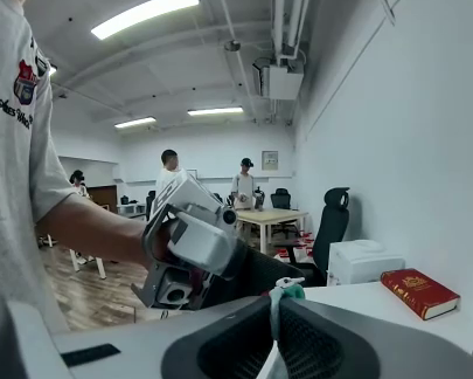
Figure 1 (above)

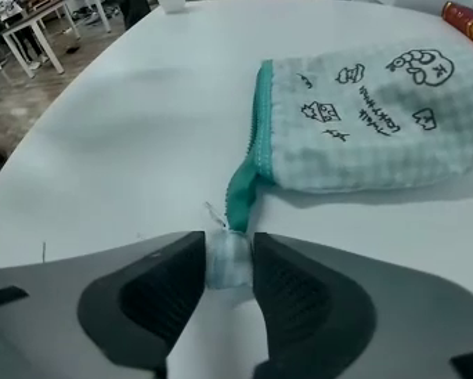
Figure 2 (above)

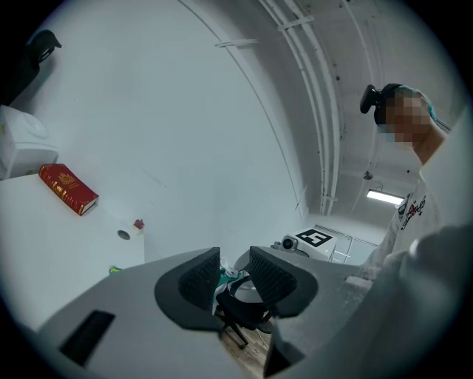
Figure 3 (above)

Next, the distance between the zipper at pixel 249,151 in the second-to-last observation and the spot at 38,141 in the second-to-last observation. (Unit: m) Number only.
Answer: 0.23
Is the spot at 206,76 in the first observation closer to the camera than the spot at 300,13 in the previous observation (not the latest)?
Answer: No
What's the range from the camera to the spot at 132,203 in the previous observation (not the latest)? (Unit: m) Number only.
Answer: 0.14
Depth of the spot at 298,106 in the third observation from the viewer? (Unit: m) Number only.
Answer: 1.47
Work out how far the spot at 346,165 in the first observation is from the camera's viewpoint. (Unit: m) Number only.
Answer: 1.34
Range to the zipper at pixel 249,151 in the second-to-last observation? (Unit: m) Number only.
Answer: 0.14
